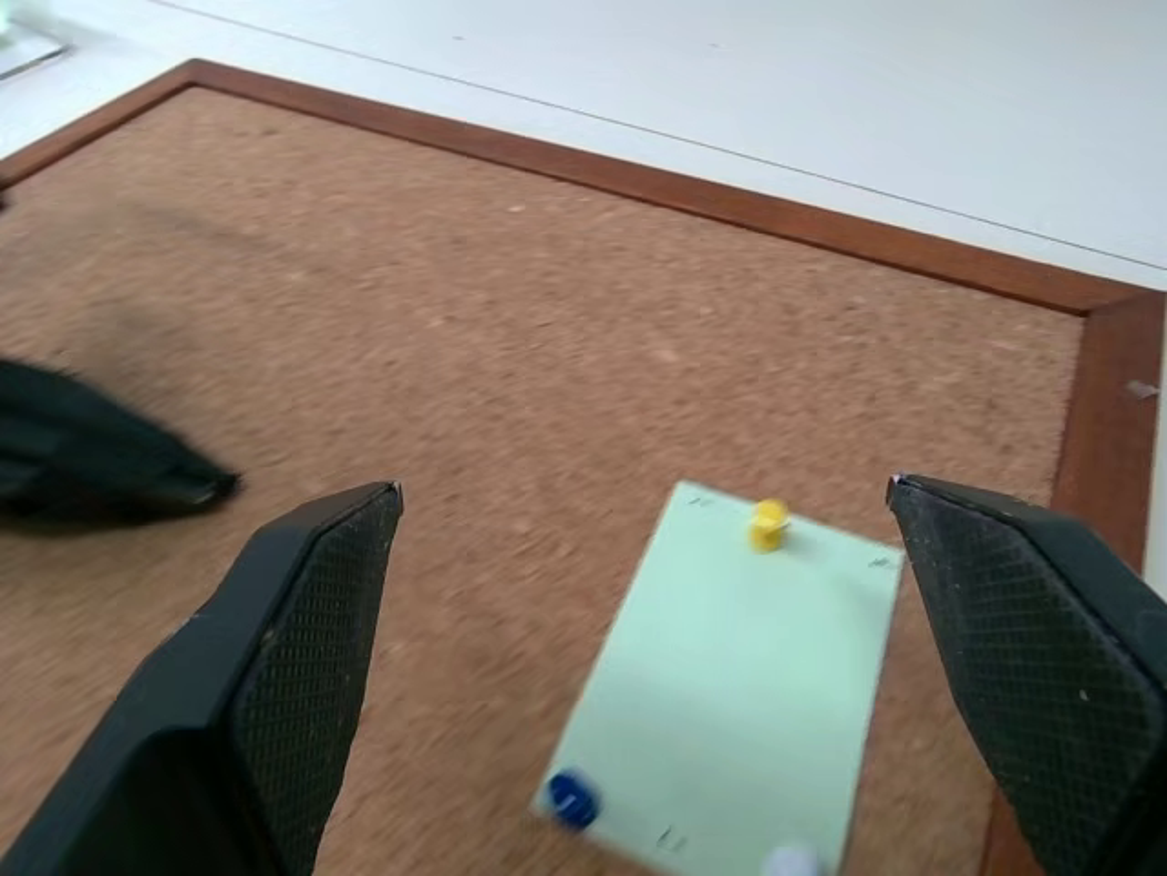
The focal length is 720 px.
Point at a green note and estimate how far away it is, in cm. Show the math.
Location: (715, 730)
Opposite edges: (602, 653), (864, 736)
Size in pixels = √((864 − 602)² + (736 − 653)²) = 275 px
Actual size ≈ 5.0 cm
Distance from the camera = focal length × actual size / size in pixels = 720 × 5.0 / 275 = 13.1 cm
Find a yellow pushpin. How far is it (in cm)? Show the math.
Location: (772, 515)
Opposite edges: (761, 552), (776, 501)
Size in pixels = √((776 − 761)² + (552 − 501)²) = 53 px
Actual size ≈ 1.1 cm
Distance from the camera = focal length × actual size / size in pixels = 720 × 1.1 / 53 = 14.9 cm
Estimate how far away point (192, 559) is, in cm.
16.1
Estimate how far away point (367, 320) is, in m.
0.209
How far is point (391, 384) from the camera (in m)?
0.191
